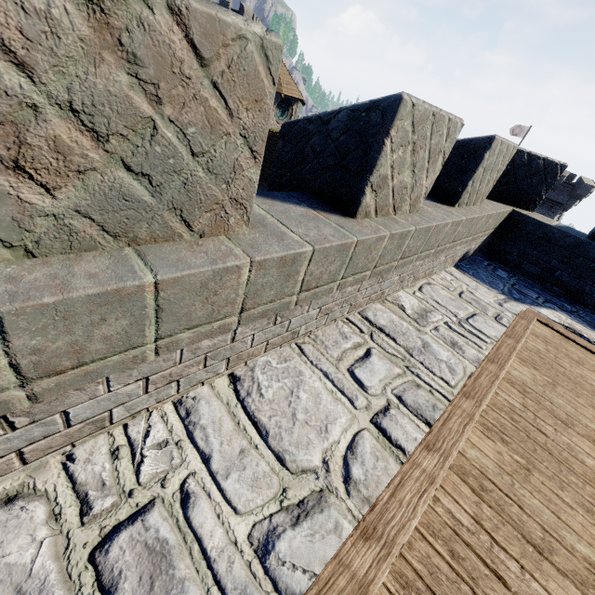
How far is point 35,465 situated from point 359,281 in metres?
2.56

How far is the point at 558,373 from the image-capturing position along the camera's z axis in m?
3.53

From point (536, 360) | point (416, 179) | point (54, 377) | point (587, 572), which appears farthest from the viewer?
point (536, 360)

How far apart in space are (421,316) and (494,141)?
251 cm

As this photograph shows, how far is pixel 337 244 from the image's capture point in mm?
2195

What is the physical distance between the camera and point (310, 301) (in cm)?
245

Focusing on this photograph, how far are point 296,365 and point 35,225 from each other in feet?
6.19

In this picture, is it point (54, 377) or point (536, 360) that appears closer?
point (54, 377)

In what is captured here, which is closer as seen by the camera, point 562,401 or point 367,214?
point 367,214

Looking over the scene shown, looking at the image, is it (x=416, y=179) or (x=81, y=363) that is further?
(x=416, y=179)

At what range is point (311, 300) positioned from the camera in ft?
8.09

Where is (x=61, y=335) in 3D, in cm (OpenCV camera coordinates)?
(-93, 15, 117)

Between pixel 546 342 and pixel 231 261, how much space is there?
15.0 ft

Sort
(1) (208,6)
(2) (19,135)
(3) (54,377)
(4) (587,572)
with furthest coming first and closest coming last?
1. (4) (587,572)
2. (3) (54,377)
3. (1) (208,6)
4. (2) (19,135)

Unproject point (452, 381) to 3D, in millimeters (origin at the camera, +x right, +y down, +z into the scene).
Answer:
(1501, 816, 2885)

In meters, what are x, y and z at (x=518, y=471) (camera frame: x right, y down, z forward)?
(1.68, 1.33, 2.27)

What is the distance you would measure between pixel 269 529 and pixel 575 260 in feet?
22.6

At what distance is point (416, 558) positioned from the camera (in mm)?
1641

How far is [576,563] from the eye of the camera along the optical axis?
1.85 meters

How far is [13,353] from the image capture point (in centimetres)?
109

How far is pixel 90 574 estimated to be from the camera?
4.16ft

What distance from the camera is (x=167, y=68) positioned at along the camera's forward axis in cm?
113

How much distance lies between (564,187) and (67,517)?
48.7 m
